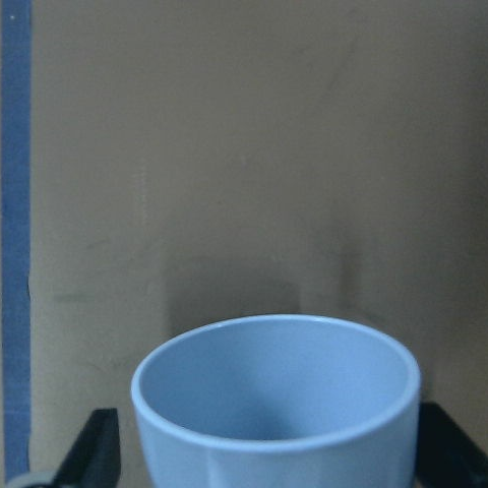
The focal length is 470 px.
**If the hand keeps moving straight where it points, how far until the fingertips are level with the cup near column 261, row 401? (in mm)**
8 millimetres.

